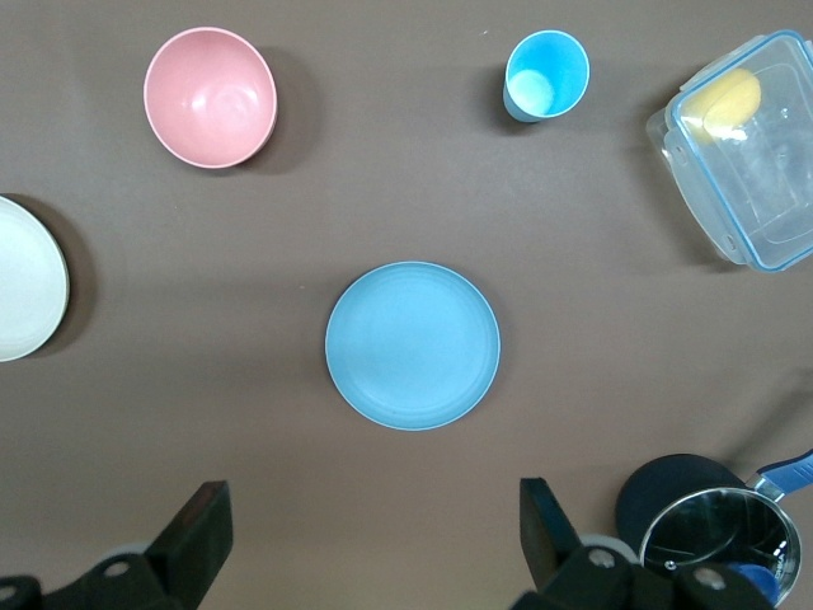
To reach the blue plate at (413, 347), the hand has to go right.
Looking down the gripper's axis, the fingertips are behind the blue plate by 16.2 inches.
